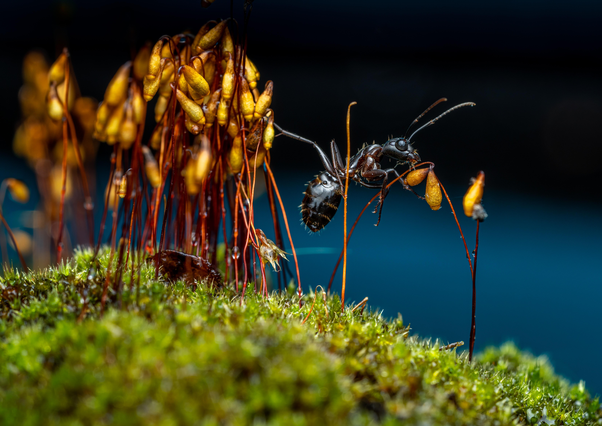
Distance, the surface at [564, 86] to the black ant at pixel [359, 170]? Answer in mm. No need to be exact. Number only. 17
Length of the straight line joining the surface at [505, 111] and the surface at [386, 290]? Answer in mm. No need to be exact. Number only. 17
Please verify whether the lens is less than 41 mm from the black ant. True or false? True
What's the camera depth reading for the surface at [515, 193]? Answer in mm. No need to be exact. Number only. 34
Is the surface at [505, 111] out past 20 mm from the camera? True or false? True
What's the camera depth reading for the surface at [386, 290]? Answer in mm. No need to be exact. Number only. 37
